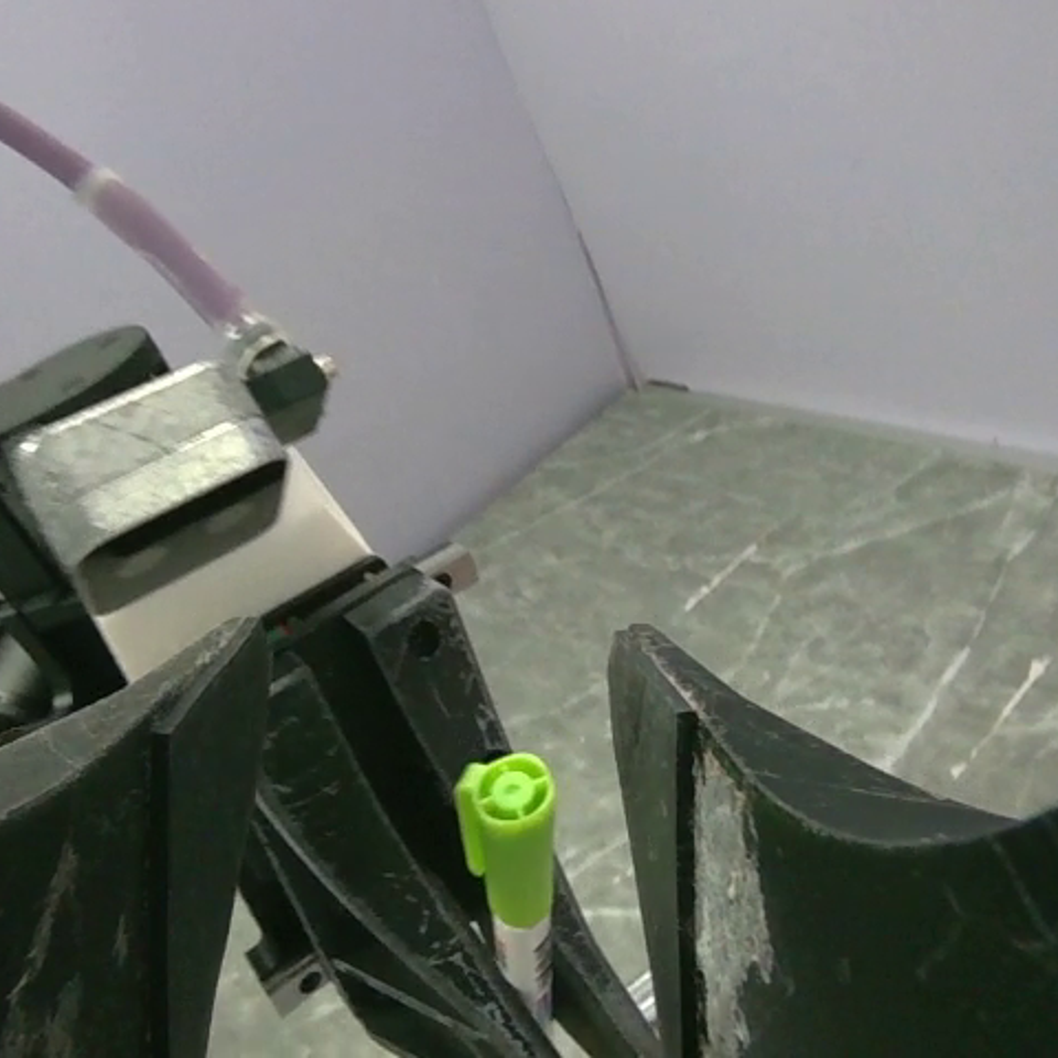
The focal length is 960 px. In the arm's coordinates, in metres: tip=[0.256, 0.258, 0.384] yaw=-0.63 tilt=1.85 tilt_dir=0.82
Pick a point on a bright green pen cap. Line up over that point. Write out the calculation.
Bright green pen cap: at (503, 792)
Where the gripper would land: below the picture
Error right in the picture ≈ 0.005 m
Error up in the picture ≈ -0.021 m, after correcting for the viewing angle (in raw pixels, the point is above the landing spot)
Picture right, in the arm's axes = (cos(yaw), sin(yaw)) = (cos(-0.63), sin(-0.63)) = (0.808, -0.589)
Picture up, in the arm's axes = (-sin(yaw), cos(yaw)) = (0.589, 0.808)
Move = error right × picture right + error up × picture up = 0.005 × (0.808, -0.589) + (-0.021) × (0.589, 0.808) = (-0.008, -0.020) m
Target = tip + move = (0.256, 0.258) + (-0.008, -0.020) = (0.248, 0.238) m
Length of the move = √((-0.008)² + (-0.020)²) = 0.022 m
Lined up already (within 0.02 m)? 0.022 ≥ 0.02, so no
